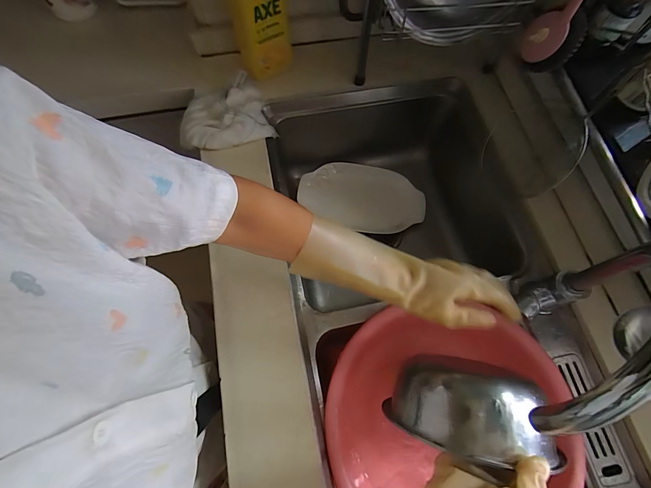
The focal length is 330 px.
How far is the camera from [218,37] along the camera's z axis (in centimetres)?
63.5

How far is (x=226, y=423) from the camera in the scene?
42.5 centimetres

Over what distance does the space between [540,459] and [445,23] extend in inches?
21.48

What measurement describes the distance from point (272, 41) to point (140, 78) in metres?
0.336

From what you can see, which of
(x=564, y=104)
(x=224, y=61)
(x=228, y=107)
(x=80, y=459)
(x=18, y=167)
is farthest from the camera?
(x=224, y=61)

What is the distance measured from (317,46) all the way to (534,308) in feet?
2.065

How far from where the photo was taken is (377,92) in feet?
2.148

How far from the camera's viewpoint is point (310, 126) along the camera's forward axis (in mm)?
688

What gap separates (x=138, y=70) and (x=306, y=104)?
382 millimetres

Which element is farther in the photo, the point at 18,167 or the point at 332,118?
the point at 332,118

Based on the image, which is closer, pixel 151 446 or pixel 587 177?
pixel 151 446

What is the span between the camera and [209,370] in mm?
486

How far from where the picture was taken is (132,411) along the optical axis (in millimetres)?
272

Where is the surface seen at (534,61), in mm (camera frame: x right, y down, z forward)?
(313, -272, 480)

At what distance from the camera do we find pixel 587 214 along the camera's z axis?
517 mm

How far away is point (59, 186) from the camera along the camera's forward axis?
0.629 feet

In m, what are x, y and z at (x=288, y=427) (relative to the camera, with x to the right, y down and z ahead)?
(-0.047, 0.239, 0.425)

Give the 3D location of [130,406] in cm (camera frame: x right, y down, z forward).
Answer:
(-16.0, 13.4, 27.2)

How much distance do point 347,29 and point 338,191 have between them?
1.111 feet

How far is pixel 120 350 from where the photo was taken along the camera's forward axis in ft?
0.901

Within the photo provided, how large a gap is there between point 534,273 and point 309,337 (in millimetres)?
379

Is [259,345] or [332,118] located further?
[332,118]

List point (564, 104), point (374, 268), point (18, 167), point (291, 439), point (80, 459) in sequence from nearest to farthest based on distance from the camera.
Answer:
point (18, 167) → point (80, 459) → point (374, 268) → point (291, 439) → point (564, 104)
